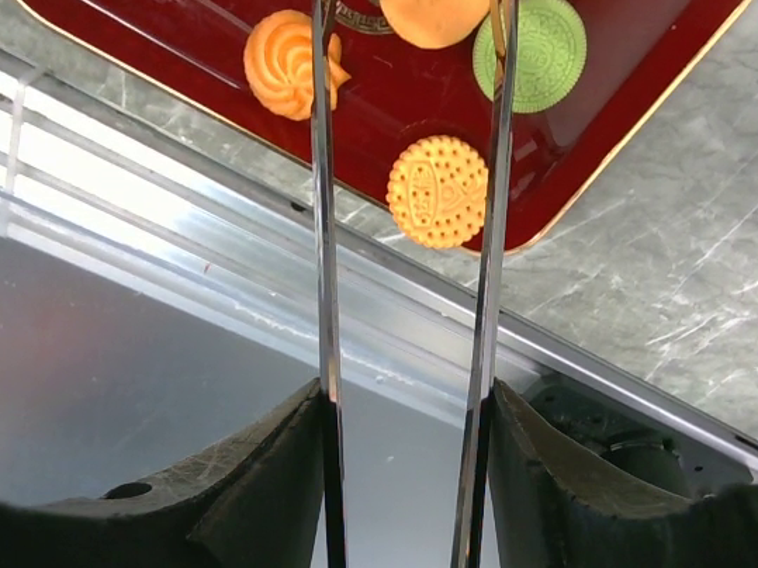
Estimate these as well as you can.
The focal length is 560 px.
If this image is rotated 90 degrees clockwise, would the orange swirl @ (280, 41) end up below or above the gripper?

Above.

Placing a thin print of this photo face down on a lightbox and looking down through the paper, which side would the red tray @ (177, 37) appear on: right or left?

Right.

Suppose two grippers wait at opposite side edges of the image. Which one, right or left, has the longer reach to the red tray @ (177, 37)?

Right.

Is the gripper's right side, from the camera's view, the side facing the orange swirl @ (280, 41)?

No.

